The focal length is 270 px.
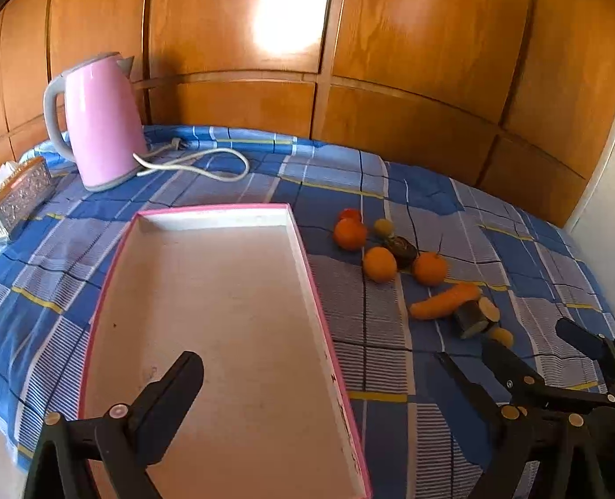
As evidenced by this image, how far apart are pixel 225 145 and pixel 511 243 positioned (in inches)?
23.25

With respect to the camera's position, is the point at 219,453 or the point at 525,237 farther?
the point at 525,237

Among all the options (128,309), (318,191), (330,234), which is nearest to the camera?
(128,309)

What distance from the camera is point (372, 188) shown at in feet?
1.393

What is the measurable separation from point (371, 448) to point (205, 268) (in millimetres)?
223

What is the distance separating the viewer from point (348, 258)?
0.305m

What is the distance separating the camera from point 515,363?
4.28 inches

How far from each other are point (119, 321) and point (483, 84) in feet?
2.236

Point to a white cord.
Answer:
(211, 165)

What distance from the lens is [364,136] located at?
509mm

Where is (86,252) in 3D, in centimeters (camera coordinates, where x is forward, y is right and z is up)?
(26.0, -28.0, 0.4)

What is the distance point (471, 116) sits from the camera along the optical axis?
1.431 ft

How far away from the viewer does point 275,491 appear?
0.122 m

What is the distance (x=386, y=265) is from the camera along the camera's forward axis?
0.890ft

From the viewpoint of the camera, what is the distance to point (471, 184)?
21.08 inches

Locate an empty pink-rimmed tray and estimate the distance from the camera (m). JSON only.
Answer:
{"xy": [303, 269], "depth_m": 0.246}

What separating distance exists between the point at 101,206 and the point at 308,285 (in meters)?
0.357

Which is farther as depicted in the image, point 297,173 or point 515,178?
point 515,178

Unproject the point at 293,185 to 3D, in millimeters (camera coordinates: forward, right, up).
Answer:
(409, -21, 98)

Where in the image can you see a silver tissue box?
(16, 196)

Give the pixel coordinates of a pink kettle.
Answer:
[100,121]
